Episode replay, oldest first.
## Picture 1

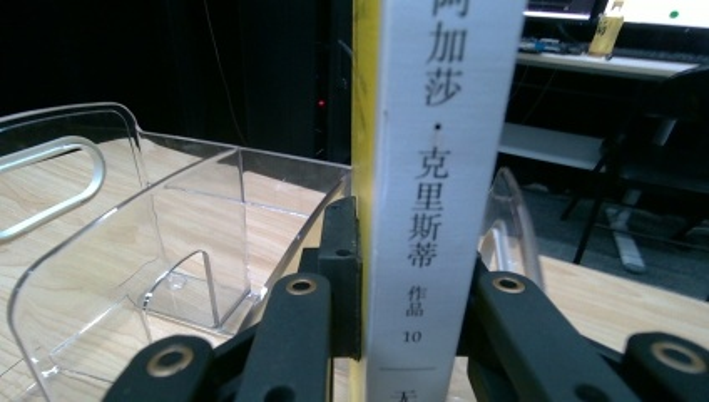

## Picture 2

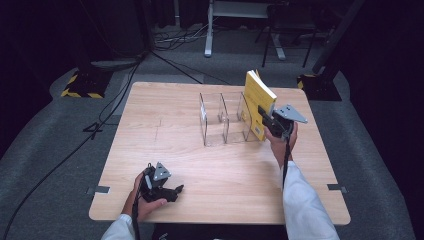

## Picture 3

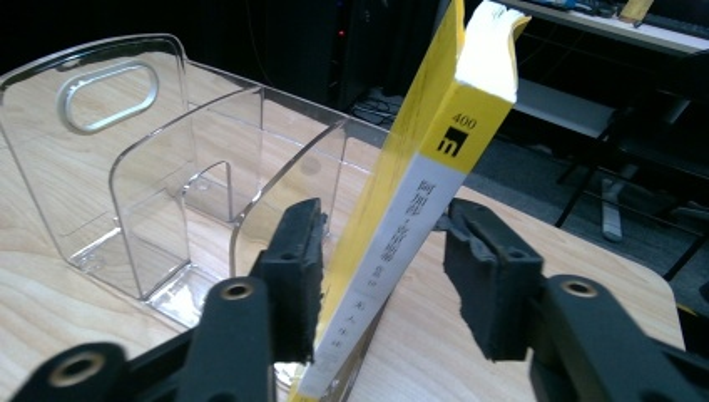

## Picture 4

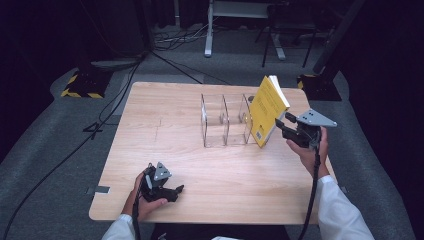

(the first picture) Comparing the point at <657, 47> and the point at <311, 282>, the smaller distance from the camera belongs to the point at <311, 282>.
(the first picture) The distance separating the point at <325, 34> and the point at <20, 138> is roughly 59 inches.
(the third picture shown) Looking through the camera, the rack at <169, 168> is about 9 inches away.
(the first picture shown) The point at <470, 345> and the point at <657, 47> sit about 73 inches from each other.
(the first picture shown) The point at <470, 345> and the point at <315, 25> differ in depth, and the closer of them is the point at <470, 345>.
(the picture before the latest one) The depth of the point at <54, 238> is 10 inches.
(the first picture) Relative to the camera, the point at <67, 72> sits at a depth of 43 inches.
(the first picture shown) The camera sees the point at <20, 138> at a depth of 7 inches.
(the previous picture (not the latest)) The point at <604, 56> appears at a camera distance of 62 inches.
